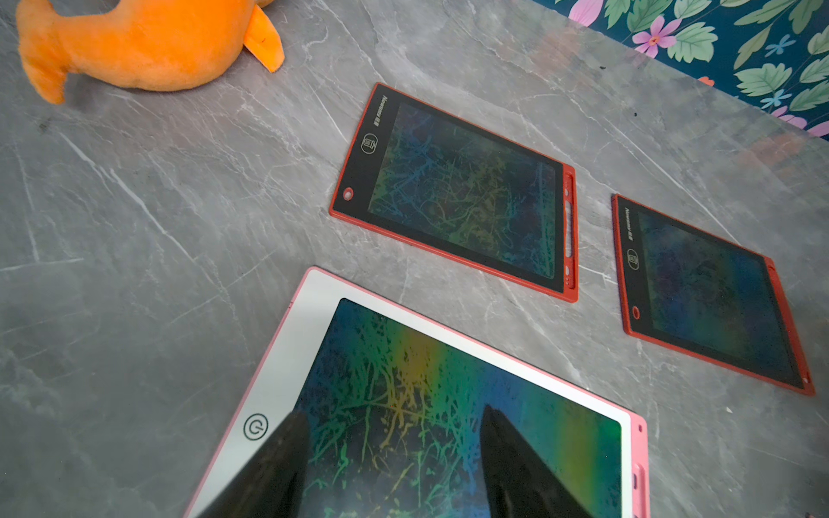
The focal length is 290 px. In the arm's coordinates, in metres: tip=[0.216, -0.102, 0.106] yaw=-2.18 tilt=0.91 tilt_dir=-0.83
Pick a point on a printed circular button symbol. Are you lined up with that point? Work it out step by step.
Printed circular button symbol: at (257, 421)
Spot straight below the gripper: (365, 409)
Error right in the image ≈ -0.061 m
Error up in the image ≈ -0.005 m
Image right, in the arm's axes = (cos(yaw), sin(yaw)) = (cos(-2.18), sin(-2.18)) = (-0.572, -0.820)
Image up, in the arm's axes = (-sin(yaw), cos(yaw)) = (0.820, -0.572)
Move = error right * image right + error up * image up = -0.061 * (-0.572, -0.820) + (-0.005) * (0.820, -0.572) = (0.031, 0.053) m
Goal = tip + move = (0.216, -0.102) + (0.031, 0.053) = (0.247, -0.049) m
Length of the move = sqrt(0.031^2 + 0.053^2) = 0.061 m
Lined up (within 0.02 m)? 0.061 >= 0.02, so no
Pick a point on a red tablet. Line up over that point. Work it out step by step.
Red tablet: at (704, 299)
Spot straight below the gripper: (365, 409)
Error right in the image ≈ 0.339 m
Error up in the image ≈ 0.089 m
Image right, in the arm's axes = (cos(yaw), sin(yaw)) = (cos(-2.18), sin(-2.18)) = (-0.572, -0.820)
Image up, in the arm's axes = (-sin(yaw), cos(yaw)) = (0.820, -0.572)
Move = error right * image right + error up * image up = 0.339 * (-0.572, -0.820) + 0.089 * (0.820, -0.572) = (-0.121, -0.329) m
Goal = tip + move = (0.216, -0.102) + (-0.121, -0.329) = (0.095, -0.431) m
Length of the move = sqrt((-0.121)^2 + (-0.329)^2) = 0.351 m
Lined up already (within 0.02 m)? 0.351 >= 0.02, so no
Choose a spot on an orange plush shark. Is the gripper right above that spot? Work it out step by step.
Orange plush shark: at (162, 45)
Spot straight below the gripper: (365, 409)
Error right in the image ≈ -0.153 m
Error up in the image ≈ 0.210 m
Image right, in the arm's axes = (cos(yaw), sin(yaw)) = (cos(-2.18), sin(-2.18)) = (-0.572, -0.820)
Image up, in the arm's axes = (-sin(yaw), cos(yaw)) = (0.820, -0.572)
Move = error right * image right + error up * image up = -0.153 * (-0.572, -0.820) + 0.210 * (0.820, -0.572) = (0.260, 0.005) m
Goal = tip + move = (0.216, -0.102) + (0.260, 0.005) = (0.476, -0.097) m
Length of the move = sqrt(0.260^2 + 0.005^2) = 0.260 m
Lined up (within 0.02 m)? 0.260 >= 0.02, so no
